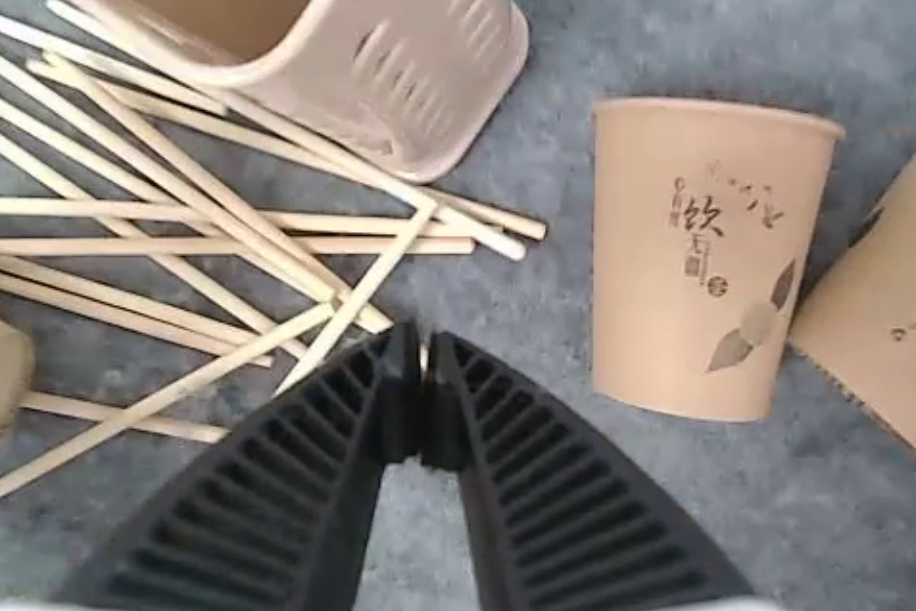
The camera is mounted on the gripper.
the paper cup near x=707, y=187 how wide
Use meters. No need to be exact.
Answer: About 0.06 meters.
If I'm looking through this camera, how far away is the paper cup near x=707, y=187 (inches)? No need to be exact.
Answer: About 9 inches from the camera.
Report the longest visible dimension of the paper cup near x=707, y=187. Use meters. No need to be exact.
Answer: My estimate is 0.09 meters.
